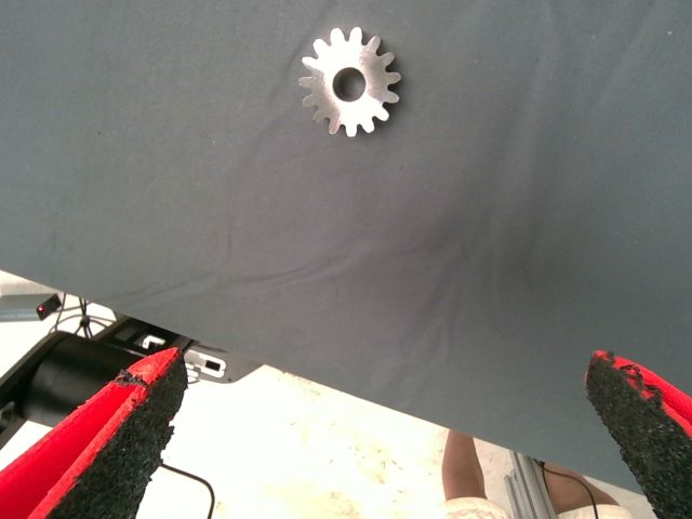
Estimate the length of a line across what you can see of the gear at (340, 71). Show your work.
Actual size ≈ 4.8 cm
Endpoints: (314, 41), (382, 120)
Size in pixels = √((382 − 314)² + (120 − 41)²) = 104 px
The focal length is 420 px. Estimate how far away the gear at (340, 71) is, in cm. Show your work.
Distance = focal length × actual size / size in pixels = 420 × 4.8 / 104 = 19.4 cm
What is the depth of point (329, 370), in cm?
32.4
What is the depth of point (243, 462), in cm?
177.4
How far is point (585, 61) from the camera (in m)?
0.210
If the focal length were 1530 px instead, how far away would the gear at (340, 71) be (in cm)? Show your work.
Distance = focal length × actual size / size in pixels = 1530 × 4.8 / 104 = 70.6 cm
